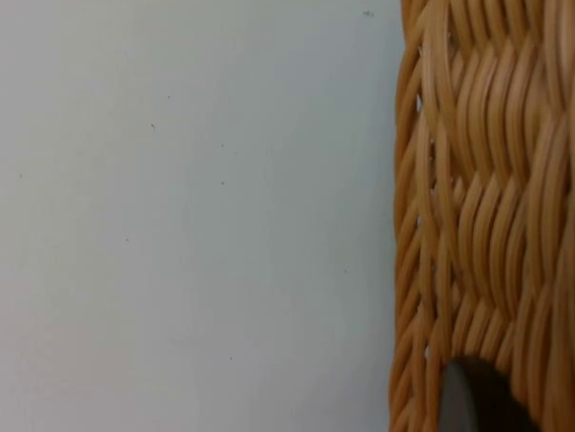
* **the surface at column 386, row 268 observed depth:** 298 mm
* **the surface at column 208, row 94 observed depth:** 247 mm
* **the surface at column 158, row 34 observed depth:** 236 mm
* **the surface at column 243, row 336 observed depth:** 257 mm
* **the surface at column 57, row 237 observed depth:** 218 mm
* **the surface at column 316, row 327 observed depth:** 277 mm
